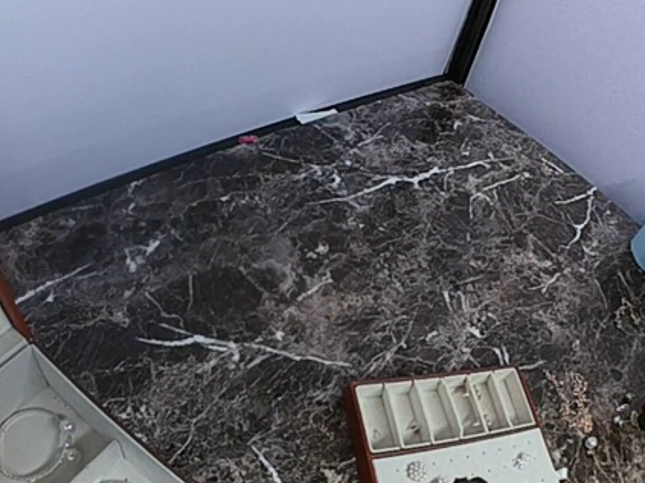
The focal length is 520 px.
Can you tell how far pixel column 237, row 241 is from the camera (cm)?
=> 48.0
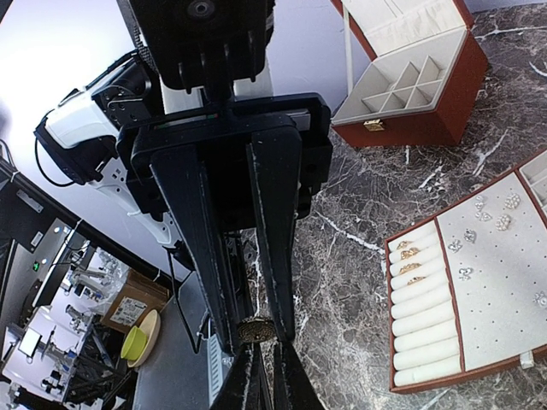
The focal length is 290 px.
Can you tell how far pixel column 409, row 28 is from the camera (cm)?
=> 38.5
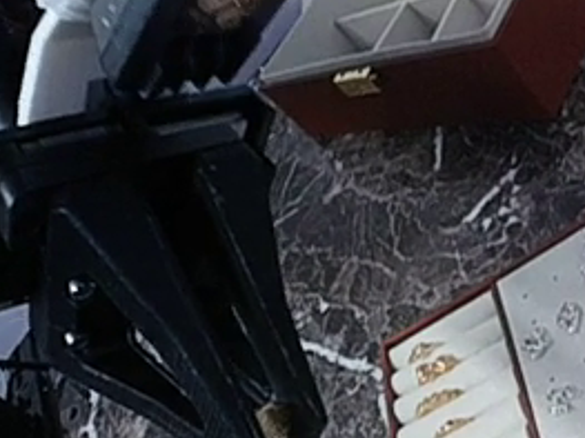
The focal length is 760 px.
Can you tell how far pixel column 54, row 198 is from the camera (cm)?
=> 18.0
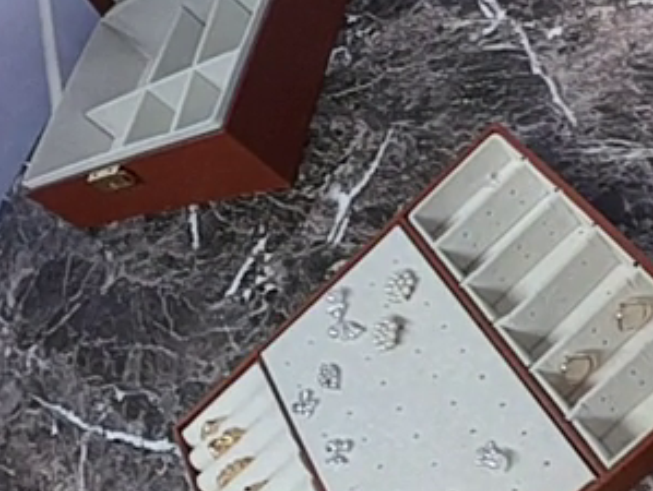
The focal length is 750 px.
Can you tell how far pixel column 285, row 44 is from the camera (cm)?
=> 43.0
